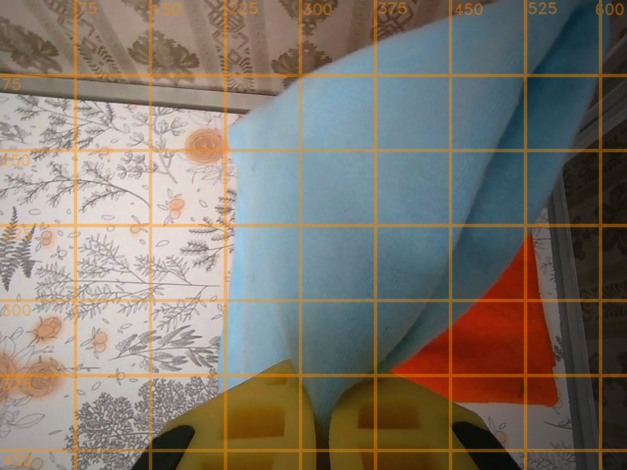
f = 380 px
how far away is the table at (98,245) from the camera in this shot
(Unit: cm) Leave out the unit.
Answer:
34.1
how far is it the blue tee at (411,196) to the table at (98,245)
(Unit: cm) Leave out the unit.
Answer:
34.1
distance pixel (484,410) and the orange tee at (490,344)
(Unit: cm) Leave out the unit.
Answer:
5.5
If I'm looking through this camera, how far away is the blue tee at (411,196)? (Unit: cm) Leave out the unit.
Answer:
7.7
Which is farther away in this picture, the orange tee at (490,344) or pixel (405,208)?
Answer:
orange tee at (490,344)
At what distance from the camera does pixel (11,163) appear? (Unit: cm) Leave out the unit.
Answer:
36.1
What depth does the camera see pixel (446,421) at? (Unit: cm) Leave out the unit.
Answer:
6.3
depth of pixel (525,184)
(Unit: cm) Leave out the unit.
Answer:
8.5
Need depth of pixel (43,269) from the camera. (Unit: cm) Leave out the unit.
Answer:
33.2
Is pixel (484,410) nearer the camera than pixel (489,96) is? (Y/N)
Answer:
N
